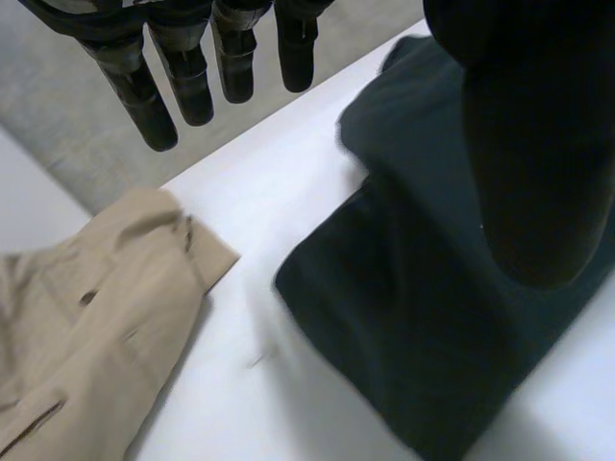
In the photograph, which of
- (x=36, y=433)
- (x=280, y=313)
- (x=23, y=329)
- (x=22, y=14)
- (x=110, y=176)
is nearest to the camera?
(x=36, y=433)

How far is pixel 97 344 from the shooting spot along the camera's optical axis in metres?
0.240

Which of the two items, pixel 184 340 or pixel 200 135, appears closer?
pixel 184 340

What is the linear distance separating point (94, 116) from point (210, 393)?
611 millimetres

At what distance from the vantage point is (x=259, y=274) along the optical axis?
1.047 feet

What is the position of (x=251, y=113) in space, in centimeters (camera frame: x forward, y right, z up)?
(73.3, -11.1, 23.4)

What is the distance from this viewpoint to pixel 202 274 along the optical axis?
0.351 meters

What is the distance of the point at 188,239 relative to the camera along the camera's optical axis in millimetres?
425

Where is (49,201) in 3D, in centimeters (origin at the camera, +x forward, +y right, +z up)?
(64.8, -44.9, 5.6)

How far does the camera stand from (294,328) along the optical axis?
0.250m

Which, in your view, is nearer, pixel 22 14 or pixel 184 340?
pixel 184 340

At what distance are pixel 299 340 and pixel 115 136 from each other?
61.5cm

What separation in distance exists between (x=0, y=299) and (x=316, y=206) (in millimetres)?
304

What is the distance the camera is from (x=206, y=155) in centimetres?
74.3

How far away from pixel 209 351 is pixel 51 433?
0.099m

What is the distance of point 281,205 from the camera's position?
0.401 m

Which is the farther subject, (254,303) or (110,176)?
(110,176)

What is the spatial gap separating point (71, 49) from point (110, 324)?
569 millimetres

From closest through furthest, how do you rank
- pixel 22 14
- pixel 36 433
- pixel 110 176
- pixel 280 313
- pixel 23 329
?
1. pixel 36 433
2. pixel 280 313
3. pixel 23 329
4. pixel 22 14
5. pixel 110 176

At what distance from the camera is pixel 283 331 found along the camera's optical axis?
0.254 metres

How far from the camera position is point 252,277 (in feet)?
1.052

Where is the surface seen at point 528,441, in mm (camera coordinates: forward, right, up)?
(160, 95, -89)

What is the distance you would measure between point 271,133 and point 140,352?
0.463 metres
